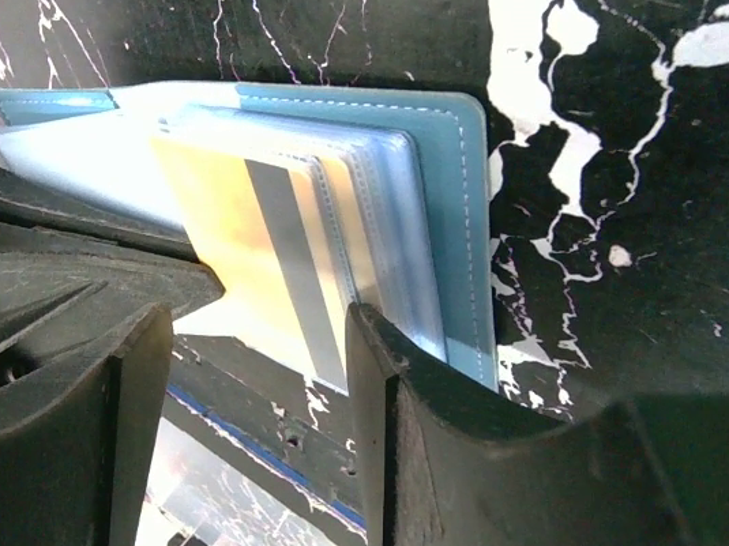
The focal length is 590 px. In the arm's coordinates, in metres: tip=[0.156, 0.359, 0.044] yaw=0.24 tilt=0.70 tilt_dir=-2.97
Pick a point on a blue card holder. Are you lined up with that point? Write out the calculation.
Blue card holder: at (439, 117)
Where the gripper would land if it went straight down: (291, 281)
Error right in the picture ≈ 0.025 m
Error up in the picture ≈ 0.057 m
Picture right, in the arm's axes = (cos(yaw), sin(yaw)) = (cos(0.24), sin(0.24)) = (0.971, 0.238)
Picture up, in the arm's axes = (-sin(yaw), cos(yaw)) = (-0.238, 0.971)
Move = error right * picture right + error up * picture up = 0.025 * (0.971, 0.238) + 0.057 * (-0.238, 0.971) = (0.011, 0.061) m
New position = tip + move = (0.156, 0.359) + (0.011, 0.061) = (0.167, 0.420) m
Distance to move = sqrt(0.011^2 + 0.061^2) = 0.062 m
Lined up (within 0.02 m)? 0.062 >= 0.02, so no
